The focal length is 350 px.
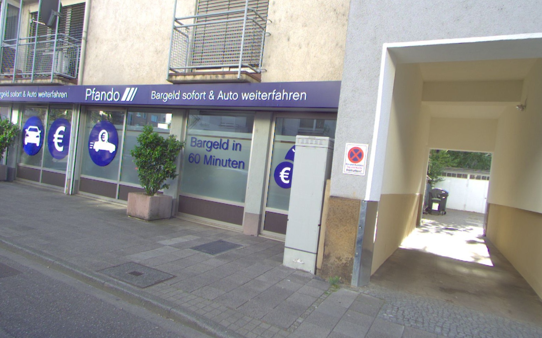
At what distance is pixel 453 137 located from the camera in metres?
13.3

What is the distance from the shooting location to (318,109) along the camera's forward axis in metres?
6.13

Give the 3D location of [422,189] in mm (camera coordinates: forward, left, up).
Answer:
(13854, -6027, -792)

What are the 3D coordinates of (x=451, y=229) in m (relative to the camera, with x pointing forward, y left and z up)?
(14.00, -7.23, -2.33)

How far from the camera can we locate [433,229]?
13168 millimetres

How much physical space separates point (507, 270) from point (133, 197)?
25.2ft

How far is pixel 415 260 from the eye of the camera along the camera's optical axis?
6759 millimetres

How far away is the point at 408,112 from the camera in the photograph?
276 inches

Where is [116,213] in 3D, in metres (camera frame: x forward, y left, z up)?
(7.67, 3.48, -0.96)

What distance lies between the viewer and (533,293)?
5.45 m

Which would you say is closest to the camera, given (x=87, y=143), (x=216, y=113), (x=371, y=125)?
(x=371, y=125)

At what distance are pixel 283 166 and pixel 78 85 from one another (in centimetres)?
655

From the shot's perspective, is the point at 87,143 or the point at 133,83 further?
the point at 87,143

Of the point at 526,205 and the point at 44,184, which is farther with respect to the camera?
the point at 44,184

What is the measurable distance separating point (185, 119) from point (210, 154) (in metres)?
0.96

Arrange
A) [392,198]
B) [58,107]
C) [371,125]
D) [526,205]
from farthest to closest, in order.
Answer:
[58,107]
[526,205]
[392,198]
[371,125]

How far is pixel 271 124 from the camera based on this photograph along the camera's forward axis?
6904 millimetres

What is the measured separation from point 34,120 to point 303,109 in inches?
363

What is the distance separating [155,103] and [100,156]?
2.76 m

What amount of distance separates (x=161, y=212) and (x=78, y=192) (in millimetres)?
3814

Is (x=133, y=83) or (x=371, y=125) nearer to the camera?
(x=371, y=125)

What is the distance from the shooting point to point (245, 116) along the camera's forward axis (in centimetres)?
819

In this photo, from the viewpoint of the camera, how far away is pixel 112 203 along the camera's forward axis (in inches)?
350
